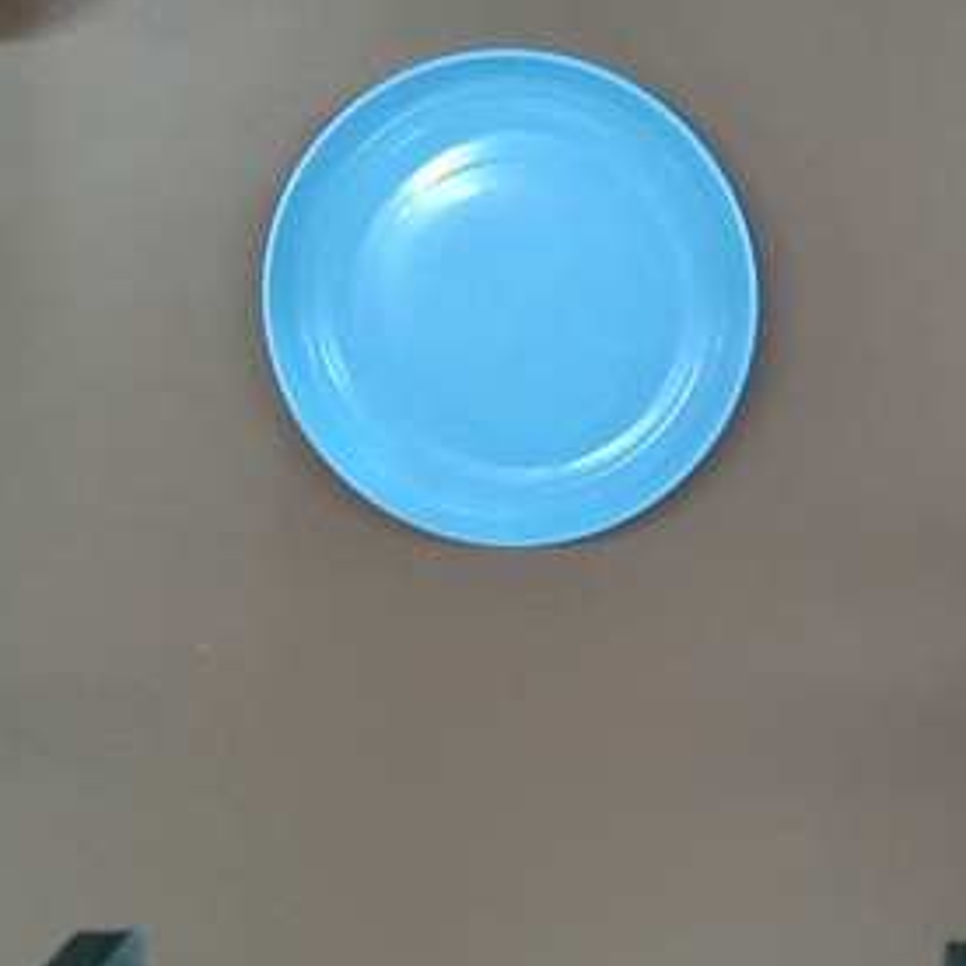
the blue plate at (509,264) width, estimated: 20.0 centimeters
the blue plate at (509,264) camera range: 56.2 centimeters
